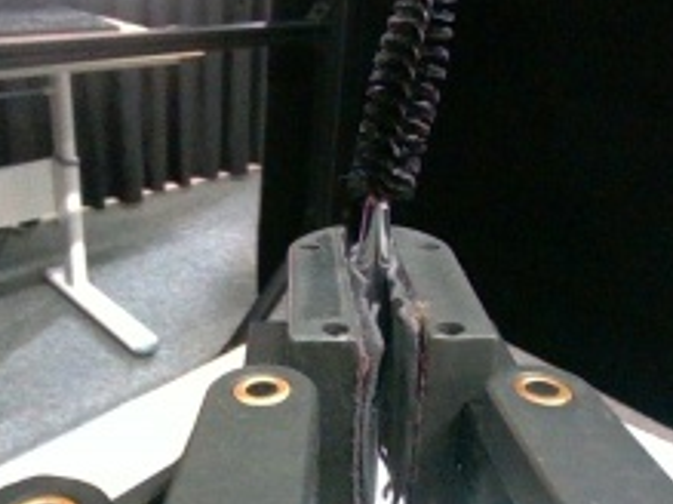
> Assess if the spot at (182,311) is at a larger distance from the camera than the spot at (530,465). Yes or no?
Yes.
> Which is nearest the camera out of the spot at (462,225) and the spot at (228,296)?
The spot at (462,225).
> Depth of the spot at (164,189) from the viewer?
2.52 meters.
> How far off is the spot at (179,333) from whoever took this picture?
1.72 meters.
